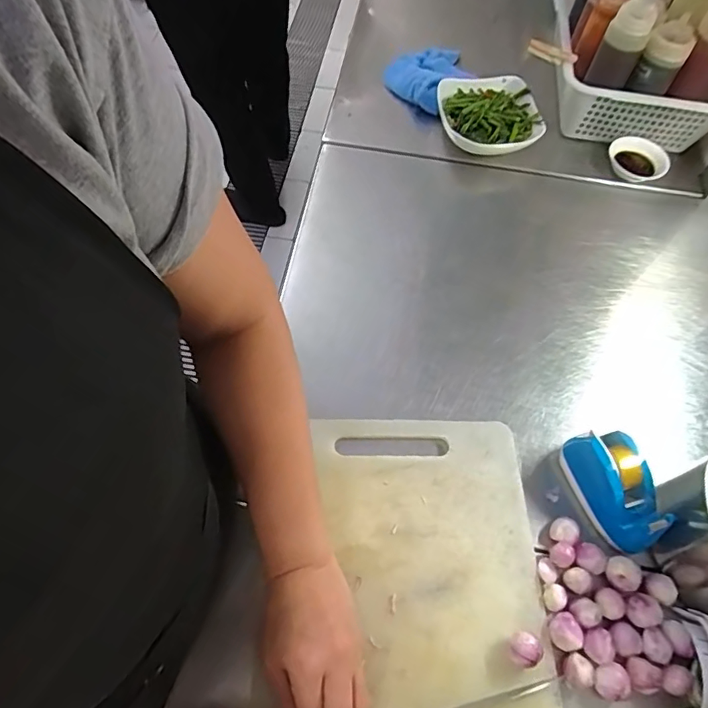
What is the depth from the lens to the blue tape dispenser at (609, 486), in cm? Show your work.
Edge pixels: (581, 435), (645, 551)
Actual size parallel to the image plane ~ 13.0 cm
Apparent size = sqrt((645 - 581)**2 + (551 - 435)**2) = 132 px
Focal length ~ 500 px
Distance from the camera = focal length * actual size / apparent size = 500 * 13.0 / 132 = 49.2 cm
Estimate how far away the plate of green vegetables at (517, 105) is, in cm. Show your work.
Edge pixels: (439, 116), (541, 116)
Actual size parallel to the image plane ~ 15.3 cm
Apparent size = 541 - 439 = 102 px
Distance from the camera = focal length * actual size / apparent size = 500 * 15.3 / 102 = 75.0 cm
